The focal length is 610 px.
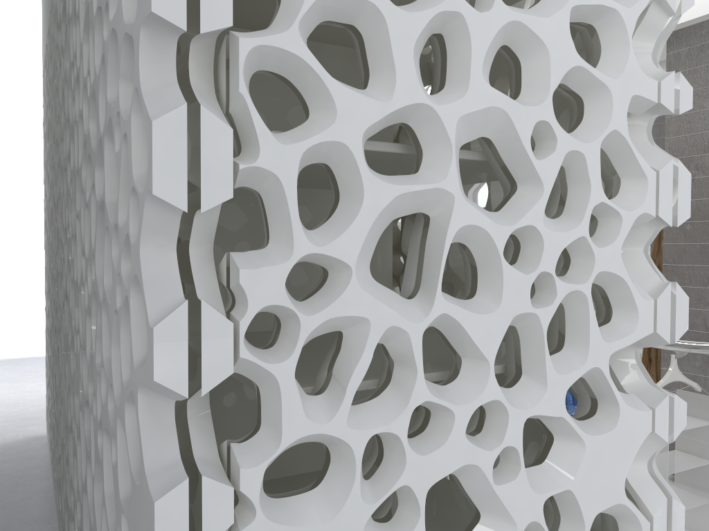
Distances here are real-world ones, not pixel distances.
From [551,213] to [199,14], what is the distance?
0.85m

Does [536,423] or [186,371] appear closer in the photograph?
[186,371]

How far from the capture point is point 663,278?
1.53 meters

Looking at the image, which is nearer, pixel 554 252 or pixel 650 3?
pixel 554 252

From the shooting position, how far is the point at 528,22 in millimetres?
1222

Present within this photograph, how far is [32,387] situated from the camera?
280 inches

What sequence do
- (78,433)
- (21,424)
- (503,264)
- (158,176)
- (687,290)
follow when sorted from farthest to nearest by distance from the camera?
(21,424)
(687,290)
(78,433)
(503,264)
(158,176)

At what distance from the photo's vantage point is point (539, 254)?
1262 millimetres

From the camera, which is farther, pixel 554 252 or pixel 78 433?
pixel 78 433

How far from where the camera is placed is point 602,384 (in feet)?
4.52

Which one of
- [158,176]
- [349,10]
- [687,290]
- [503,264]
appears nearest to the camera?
[158,176]

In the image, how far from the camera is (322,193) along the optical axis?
2.05m

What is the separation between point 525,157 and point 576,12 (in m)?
0.36

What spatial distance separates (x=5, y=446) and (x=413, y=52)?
5.25m

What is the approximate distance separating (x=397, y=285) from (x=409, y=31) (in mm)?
1504

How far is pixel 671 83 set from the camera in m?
1.44

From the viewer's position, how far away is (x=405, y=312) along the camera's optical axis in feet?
3.67

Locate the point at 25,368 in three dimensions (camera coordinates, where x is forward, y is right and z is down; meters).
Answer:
(8.26, -4.43, 1.38)

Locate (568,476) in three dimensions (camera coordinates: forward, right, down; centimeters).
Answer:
(132, 46, 45)

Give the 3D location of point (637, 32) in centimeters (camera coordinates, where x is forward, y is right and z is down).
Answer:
(148, 68, -56)

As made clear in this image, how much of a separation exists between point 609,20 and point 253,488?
1220mm

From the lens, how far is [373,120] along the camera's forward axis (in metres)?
1.06

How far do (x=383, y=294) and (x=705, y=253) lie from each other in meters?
3.29
